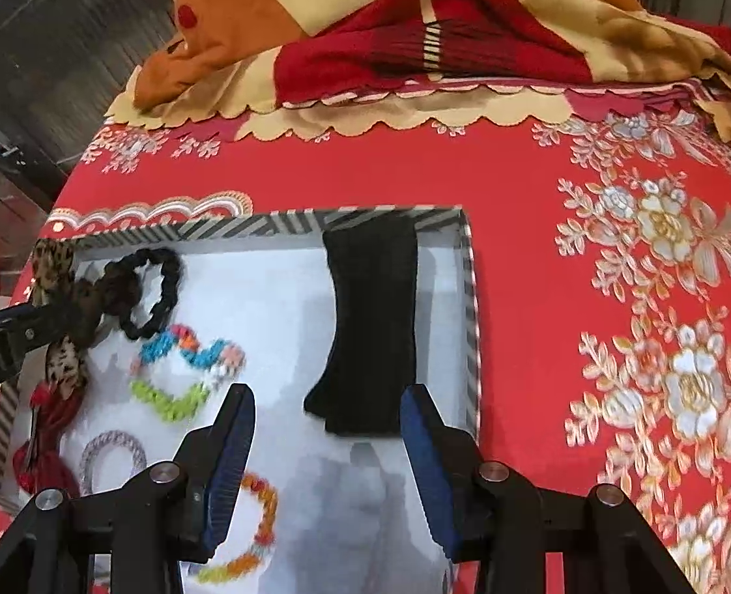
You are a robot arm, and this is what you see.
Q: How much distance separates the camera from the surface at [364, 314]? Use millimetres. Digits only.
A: 189
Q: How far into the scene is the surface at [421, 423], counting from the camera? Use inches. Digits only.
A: 3.9
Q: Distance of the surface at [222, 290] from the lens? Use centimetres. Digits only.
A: 24.5
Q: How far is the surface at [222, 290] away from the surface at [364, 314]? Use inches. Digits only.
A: 4.2
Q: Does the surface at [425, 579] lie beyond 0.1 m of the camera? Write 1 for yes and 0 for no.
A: 1
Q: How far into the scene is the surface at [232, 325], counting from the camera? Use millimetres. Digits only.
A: 233
